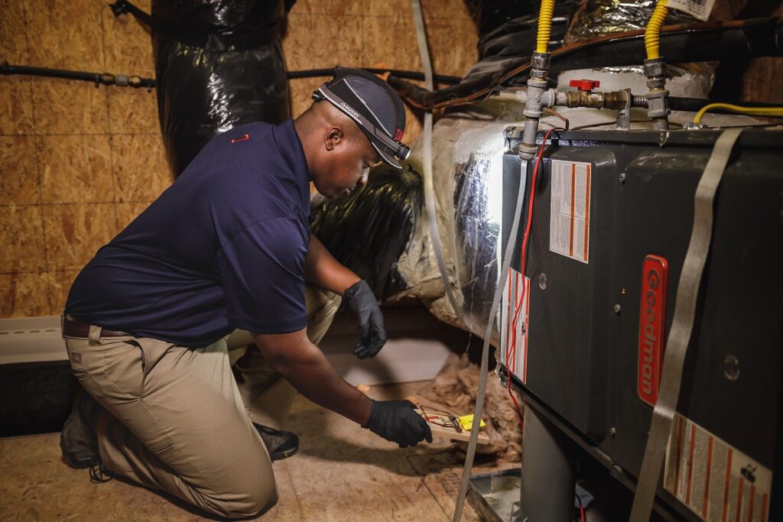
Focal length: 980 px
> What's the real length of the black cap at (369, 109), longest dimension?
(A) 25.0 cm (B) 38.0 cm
A
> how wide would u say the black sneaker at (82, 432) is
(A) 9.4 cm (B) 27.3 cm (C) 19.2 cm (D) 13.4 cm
A
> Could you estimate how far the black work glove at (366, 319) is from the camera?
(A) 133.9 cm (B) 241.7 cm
B
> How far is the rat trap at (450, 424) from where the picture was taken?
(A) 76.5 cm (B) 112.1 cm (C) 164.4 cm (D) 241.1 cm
D
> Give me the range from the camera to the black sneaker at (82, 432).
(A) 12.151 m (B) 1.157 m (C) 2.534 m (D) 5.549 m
C
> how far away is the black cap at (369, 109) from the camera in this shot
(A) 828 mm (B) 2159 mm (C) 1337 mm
B
